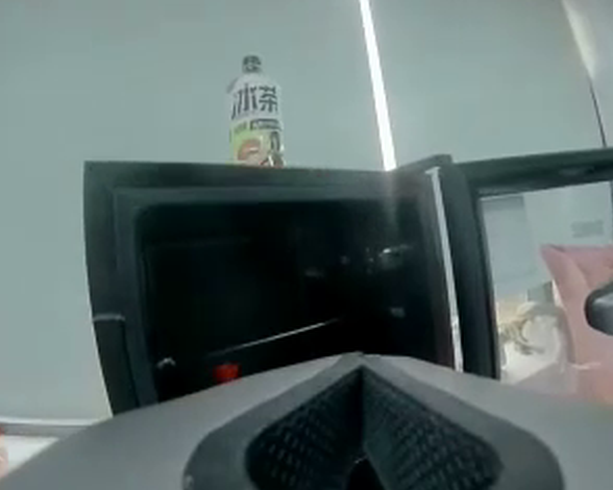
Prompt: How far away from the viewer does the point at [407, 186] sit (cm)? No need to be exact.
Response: 39

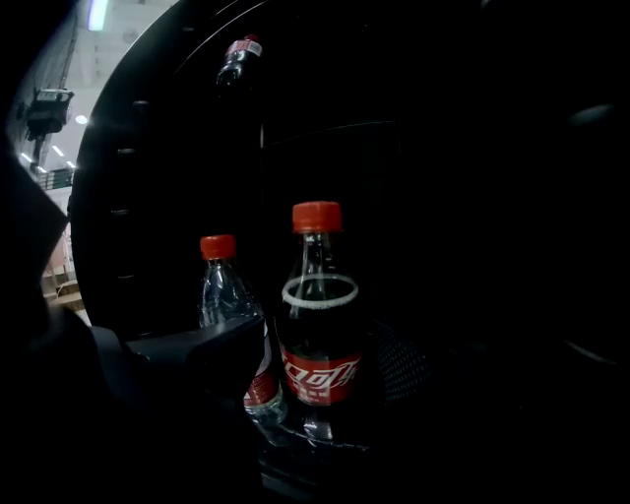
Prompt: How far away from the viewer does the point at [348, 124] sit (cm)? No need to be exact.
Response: 23

